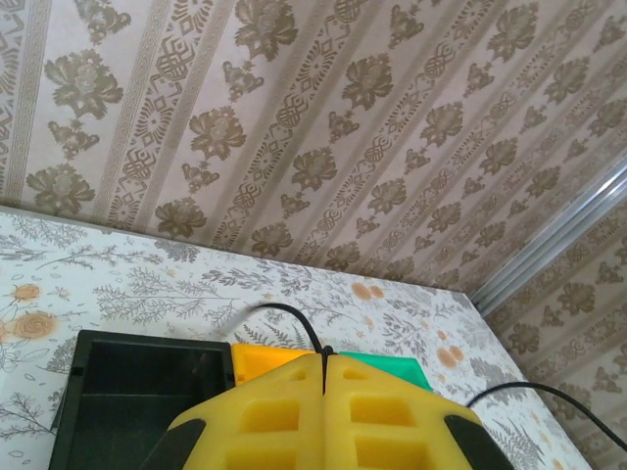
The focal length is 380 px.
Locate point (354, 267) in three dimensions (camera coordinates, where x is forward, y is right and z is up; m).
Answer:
(0.703, 0.068, -0.059)

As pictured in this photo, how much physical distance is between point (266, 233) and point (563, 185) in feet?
1.860

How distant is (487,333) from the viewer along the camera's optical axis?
786mm

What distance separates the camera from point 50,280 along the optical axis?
38.2 centimetres

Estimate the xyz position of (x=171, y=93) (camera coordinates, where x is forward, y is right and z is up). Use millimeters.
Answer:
(413, -158, 155)

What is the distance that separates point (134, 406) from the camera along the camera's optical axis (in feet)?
1.089

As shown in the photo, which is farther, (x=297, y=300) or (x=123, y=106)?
(x=297, y=300)

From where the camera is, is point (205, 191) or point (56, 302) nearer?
point (56, 302)

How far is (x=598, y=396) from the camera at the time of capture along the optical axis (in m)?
0.685

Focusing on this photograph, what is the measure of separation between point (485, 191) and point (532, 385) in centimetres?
38.5

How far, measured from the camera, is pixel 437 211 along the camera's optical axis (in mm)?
666

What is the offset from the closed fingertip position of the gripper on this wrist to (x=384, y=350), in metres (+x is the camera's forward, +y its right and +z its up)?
(0.481, 0.100, -0.138)

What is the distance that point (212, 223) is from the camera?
21.45 inches

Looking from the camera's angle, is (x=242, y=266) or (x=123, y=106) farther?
(x=242, y=266)

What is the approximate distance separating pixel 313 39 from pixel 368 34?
0.065 m

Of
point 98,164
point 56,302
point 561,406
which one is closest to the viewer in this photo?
point 56,302

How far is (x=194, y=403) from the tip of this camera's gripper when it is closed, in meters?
0.311

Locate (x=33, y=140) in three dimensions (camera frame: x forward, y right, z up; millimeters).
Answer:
(405, -304, 102)

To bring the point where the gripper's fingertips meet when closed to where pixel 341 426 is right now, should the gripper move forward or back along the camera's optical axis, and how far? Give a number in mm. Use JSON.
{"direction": "back", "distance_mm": 32}

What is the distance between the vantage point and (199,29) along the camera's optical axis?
380mm

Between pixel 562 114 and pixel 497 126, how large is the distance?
11.8 centimetres

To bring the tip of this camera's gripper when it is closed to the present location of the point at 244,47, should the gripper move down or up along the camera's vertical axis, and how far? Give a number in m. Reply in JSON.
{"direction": "up", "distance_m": 0.234}

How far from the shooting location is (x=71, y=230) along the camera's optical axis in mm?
439

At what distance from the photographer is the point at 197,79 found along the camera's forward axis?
16.19 inches

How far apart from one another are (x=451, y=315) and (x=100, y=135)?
0.670 meters

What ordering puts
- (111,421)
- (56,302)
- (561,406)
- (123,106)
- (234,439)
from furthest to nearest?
(561,406) → (123,106) → (56,302) → (111,421) → (234,439)

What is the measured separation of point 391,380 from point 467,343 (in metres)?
0.716
